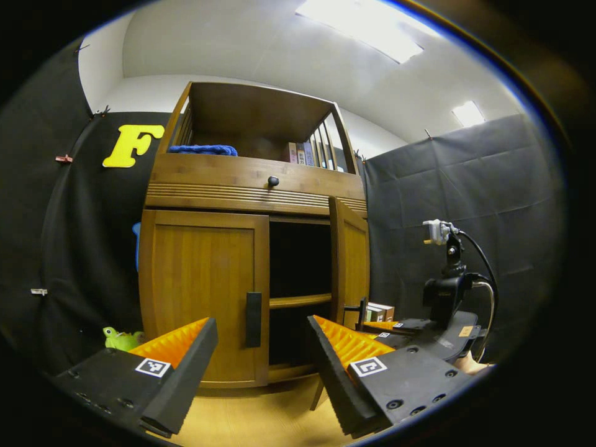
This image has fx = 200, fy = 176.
the surface at (200, 238) vs the surface at (278, 91) nearer camera = surface at (200, 238)
less depth (the surface at (256, 294) vs the surface at (154, 107)) = surface at (256, 294)
the surface at (113, 203) depth estimate (centimeters) = 57.5
greater camera distance (the surface at (316, 116), the surface at (164, 88)) = surface at (164, 88)
the surface at (200, 238) → the surface at (316, 116) length (centimeters) = 77.7
